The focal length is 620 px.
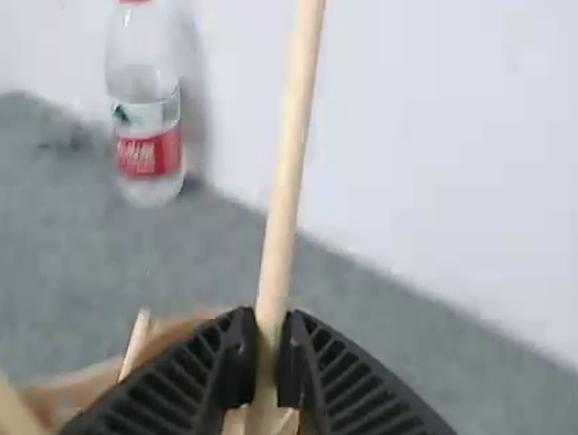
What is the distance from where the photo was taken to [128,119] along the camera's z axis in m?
0.597

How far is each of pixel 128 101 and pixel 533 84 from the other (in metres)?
0.358

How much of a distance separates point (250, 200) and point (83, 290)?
0.197 m

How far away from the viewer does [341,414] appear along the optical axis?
9.8 cm

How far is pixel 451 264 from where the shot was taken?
1.874ft

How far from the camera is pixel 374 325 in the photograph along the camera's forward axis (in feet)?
1.753

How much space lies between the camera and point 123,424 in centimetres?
9.3

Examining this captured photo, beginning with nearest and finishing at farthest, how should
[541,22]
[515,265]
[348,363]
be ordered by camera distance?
1. [348,363]
2. [541,22]
3. [515,265]

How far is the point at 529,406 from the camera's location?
0.465 m

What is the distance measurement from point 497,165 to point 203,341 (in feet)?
1.399

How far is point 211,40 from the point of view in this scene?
60.2 centimetres

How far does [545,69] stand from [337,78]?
0.583 ft

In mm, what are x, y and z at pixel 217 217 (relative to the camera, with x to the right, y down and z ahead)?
(-75, 0, 659)

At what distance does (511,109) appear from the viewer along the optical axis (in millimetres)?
465

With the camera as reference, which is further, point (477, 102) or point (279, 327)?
point (477, 102)

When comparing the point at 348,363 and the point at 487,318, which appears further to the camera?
the point at 487,318

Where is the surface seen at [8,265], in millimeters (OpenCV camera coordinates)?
(-263, 45, 600)

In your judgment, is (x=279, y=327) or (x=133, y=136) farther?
(x=133, y=136)

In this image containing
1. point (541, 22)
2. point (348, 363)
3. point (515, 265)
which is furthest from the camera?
point (515, 265)

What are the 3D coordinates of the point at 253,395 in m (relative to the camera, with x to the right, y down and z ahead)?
(-0.007, 0.037, 0.129)

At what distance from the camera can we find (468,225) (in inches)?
21.33

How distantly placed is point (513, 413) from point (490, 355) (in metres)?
0.051

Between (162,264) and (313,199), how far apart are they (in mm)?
163
